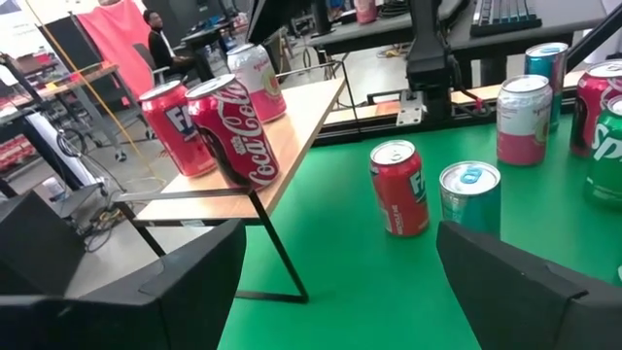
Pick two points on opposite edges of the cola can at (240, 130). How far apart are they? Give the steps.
True span: about 5.7 cm
Endpoints: (209, 147), (259, 121)
Span in pixels = sqrt((259 - 209)^2 + (147 - 121)^2) = 56 px
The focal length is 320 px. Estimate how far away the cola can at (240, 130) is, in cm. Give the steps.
Depth = focal length * true span / span in pixels = 320 * 5.7 / 56 = 32.6 cm
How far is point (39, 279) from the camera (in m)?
1.894
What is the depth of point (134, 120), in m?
4.482
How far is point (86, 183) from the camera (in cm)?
312.0
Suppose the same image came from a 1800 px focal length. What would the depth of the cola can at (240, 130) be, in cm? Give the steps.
Depth = focal length * true span / span in pixels = 1800 * 5.7 / 56 = 183.2 cm
